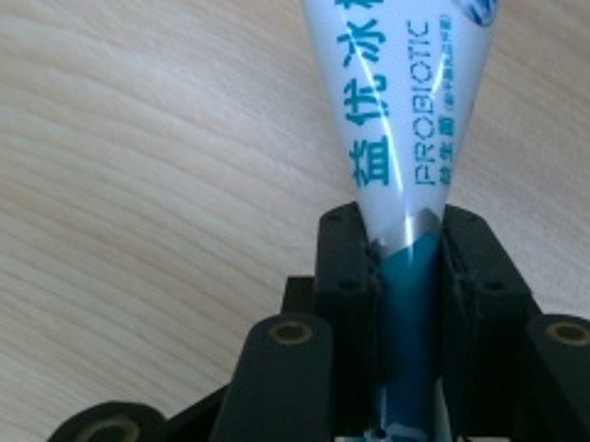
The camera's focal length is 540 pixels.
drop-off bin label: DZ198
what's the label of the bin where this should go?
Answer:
it should go in the bin labelled DZ198.
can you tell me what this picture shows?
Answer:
a black gripper is holding a white and blue tube-like package with teal chinese writing and the word probiotic on it, over a light wood-grain surface.
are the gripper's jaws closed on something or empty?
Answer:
the jaws are closed around something.
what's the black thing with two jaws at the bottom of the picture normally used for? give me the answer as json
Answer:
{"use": "gripping and holding objects"}
Tell me how far into the scene the wooden desk at <52, 165> sits, measured from the camera. (in cm) Roughly is fine. Write numbers in words.
Answer:
eighteen centimetres
